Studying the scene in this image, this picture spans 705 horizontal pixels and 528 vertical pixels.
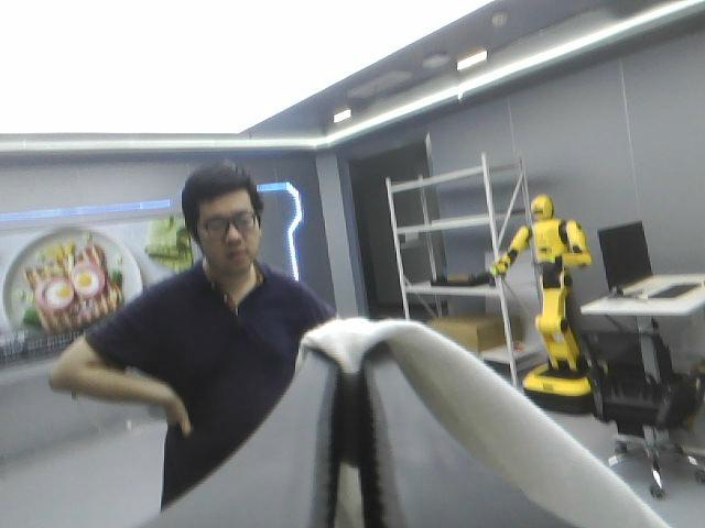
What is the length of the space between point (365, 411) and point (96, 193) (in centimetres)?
440.0

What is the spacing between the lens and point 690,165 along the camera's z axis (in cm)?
325.1

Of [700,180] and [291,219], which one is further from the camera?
[291,219]

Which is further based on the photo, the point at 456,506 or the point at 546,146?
the point at 546,146

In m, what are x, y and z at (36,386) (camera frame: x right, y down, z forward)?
(-2.260, 1.092, 4.003)

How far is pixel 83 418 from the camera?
4136mm

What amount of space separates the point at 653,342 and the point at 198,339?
7.837ft

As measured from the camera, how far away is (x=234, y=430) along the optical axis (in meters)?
1.269

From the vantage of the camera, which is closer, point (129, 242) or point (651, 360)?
point (651, 360)

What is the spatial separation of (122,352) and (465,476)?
4.322 ft

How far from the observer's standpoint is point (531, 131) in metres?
3.981

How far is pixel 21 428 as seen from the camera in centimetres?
391.1

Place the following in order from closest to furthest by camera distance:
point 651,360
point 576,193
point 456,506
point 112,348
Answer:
point 456,506 → point 112,348 → point 651,360 → point 576,193

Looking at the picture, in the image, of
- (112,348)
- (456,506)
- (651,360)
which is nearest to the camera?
(456,506)

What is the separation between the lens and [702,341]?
2905 millimetres

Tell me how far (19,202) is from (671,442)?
418.4 centimetres

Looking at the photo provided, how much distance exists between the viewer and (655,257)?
3.466m

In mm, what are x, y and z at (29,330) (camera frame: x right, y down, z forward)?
(-2159, 637, 3730)

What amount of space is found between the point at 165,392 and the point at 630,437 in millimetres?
2431

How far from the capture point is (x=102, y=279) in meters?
3.983

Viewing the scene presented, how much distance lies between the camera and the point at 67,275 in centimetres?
387.7

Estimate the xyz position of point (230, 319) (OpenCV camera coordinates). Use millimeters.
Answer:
(-280, 198, 1301)

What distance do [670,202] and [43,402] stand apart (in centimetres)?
446.1
